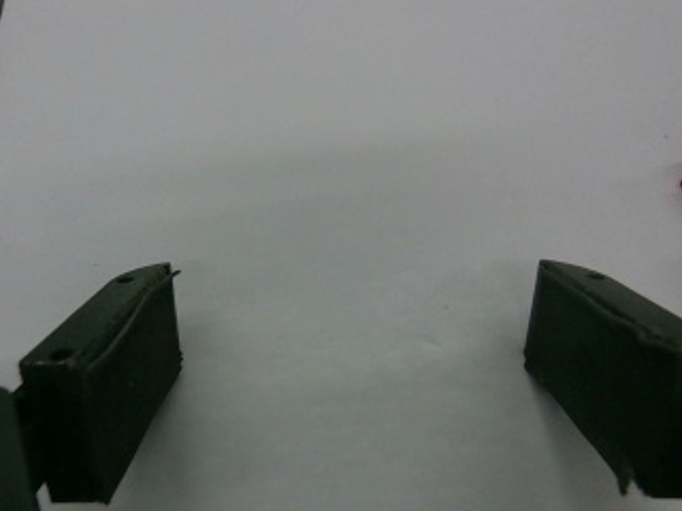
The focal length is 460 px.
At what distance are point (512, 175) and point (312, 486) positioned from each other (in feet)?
0.309

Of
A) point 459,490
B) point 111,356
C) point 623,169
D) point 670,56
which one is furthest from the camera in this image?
point 670,56

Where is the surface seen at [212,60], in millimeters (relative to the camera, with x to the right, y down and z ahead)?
(-43, -64, 150)

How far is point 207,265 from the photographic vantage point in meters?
0.113

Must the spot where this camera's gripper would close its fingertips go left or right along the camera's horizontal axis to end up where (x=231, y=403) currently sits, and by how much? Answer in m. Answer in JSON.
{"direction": "left", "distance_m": 0.027}

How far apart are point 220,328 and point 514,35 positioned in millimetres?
138

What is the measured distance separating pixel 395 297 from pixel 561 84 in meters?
0.093

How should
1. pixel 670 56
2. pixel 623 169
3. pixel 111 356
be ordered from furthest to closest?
pixel 670 56 → pixel 623 169 → pixel 111 356

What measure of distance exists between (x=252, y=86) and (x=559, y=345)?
114 mm

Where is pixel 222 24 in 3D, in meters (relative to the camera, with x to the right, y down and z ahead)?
(-0.042, -0.081, 0.160)

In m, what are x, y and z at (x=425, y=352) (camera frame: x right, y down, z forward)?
(0.018, 0.022, 0.104)

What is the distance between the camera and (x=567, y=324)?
0.079 m

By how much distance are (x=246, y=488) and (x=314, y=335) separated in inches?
1.34

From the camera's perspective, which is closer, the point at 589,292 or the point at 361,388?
the point at 589,292

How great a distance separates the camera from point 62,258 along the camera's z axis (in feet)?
0.368

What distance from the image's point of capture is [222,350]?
4.02 inches

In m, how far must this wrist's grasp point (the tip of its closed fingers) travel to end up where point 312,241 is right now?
0.016

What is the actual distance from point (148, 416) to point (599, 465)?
0.086m

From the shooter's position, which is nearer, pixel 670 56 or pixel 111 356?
pixel 111 356

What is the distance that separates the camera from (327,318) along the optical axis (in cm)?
10.7

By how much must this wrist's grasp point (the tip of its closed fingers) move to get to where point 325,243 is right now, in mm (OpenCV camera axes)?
(-8, -11, 3)

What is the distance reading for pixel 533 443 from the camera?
95 mm

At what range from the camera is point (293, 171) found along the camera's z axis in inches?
5.04

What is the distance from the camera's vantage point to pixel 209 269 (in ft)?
0.367

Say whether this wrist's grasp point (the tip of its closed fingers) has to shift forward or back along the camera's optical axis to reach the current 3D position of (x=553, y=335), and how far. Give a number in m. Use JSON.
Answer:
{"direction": "back", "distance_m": 0.030}

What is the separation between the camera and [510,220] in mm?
122
